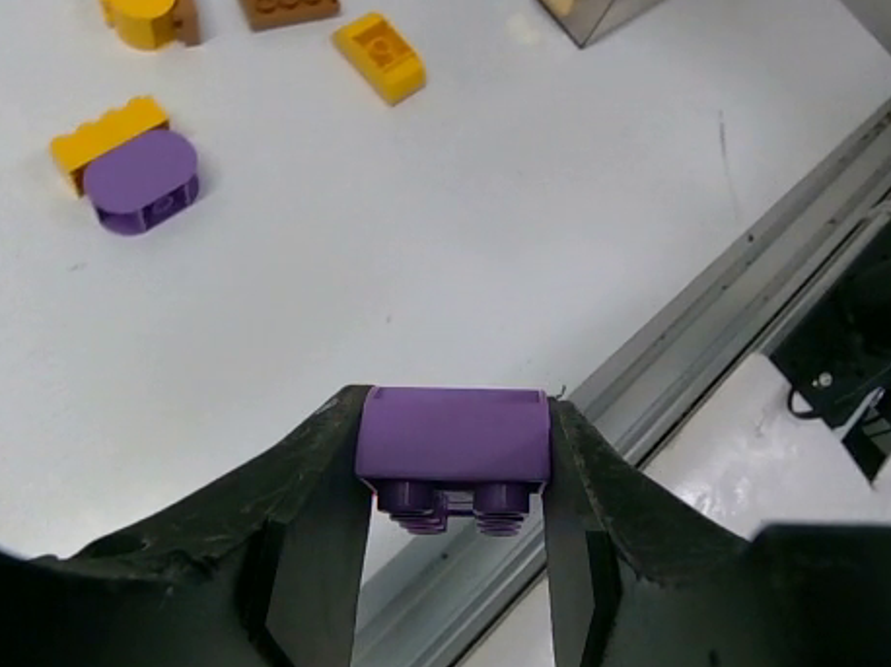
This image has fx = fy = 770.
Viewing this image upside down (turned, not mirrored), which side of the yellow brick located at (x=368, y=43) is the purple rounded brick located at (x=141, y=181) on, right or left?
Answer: right
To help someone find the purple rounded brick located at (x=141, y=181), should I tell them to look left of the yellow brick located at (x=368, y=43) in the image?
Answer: yes
